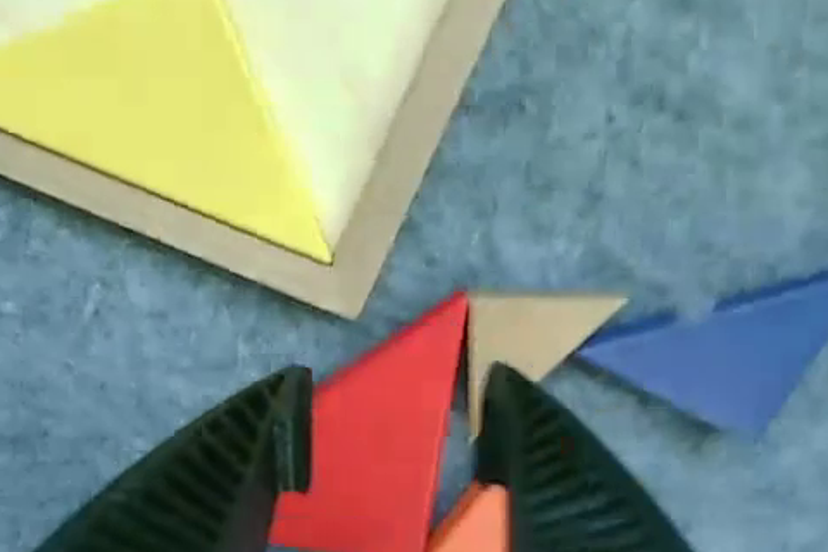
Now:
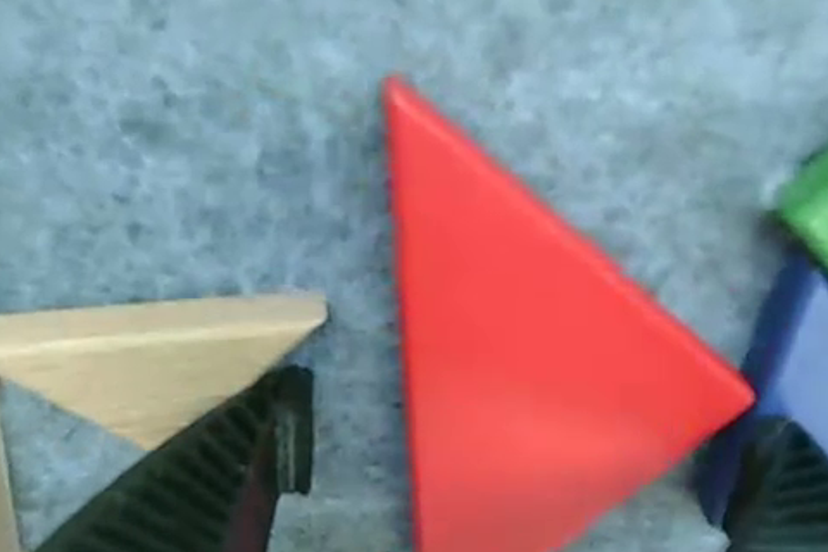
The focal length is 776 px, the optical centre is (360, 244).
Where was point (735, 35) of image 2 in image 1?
out of view
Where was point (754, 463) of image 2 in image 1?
on the gripper
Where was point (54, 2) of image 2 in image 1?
out of view
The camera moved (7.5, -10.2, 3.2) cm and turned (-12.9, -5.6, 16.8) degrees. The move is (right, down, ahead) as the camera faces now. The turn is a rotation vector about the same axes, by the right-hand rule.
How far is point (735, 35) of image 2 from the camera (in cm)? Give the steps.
Same point in image 1: out of view, so can't triangulate
Estimated depth ≈ 9.3 cm
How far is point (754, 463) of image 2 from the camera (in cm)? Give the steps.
Same point in image 1: it moves with the camera, so can't triangulate
Estimated depth ≈ 10.0 cm
